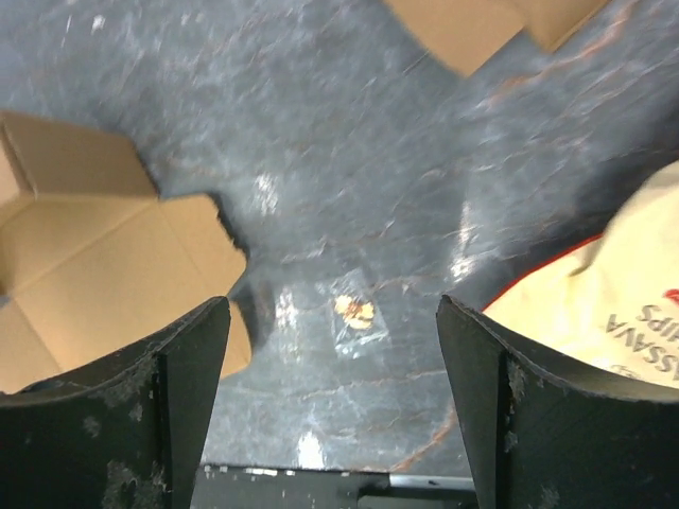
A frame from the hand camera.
Input: How far laterally do the gripper fingers have to travel to be aligned with the box at (86,266)?
Output: Left by 198mm
Input: how far forward along the tool axis is the box at (86,266) relative to the finger tips
Output: 124mm
